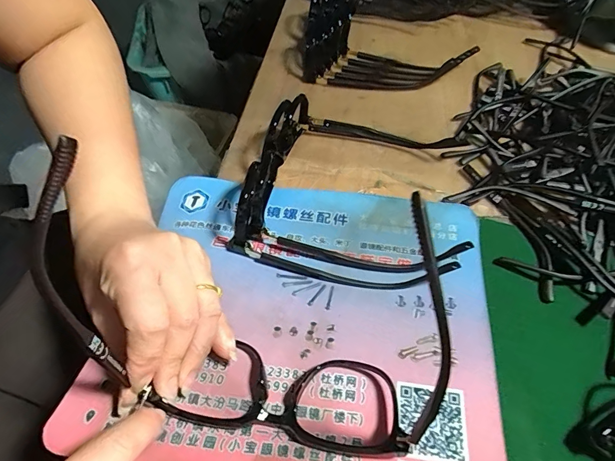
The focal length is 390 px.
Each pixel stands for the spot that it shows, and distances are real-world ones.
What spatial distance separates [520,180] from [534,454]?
205mm

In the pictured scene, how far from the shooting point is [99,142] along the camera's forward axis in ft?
0.949

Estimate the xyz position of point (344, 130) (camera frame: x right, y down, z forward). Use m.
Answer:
(0.036, -0.094, 0.361)

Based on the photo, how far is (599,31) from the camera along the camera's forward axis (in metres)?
0.460

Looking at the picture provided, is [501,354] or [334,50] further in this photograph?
[334,50]

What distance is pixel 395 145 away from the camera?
13.83 inches

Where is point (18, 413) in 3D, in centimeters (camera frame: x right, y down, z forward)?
(-19.0, 12.1, 27.3)

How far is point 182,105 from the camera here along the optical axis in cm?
116.1

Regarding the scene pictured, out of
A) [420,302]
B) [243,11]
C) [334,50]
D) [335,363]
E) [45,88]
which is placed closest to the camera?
[335,363]

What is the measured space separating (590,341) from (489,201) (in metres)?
0.126

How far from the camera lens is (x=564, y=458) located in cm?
20.1

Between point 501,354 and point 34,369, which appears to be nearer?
point 501,354

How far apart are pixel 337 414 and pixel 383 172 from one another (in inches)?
7.85

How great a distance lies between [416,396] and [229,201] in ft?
0.633

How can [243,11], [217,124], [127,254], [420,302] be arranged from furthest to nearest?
1. [243,11]
2. [217,124]
3. [420,302]
4. [127,254]

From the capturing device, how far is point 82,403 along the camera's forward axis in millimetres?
219

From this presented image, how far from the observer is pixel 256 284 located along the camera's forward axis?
0.267m

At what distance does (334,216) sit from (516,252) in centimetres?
14.0

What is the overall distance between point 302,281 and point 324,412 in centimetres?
8.5

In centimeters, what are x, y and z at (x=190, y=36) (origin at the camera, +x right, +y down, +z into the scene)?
(-35.3, -59.3, 121.4)

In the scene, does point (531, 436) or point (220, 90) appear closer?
point (531, 436)

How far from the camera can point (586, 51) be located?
452 millimetres

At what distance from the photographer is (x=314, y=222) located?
0.299 m
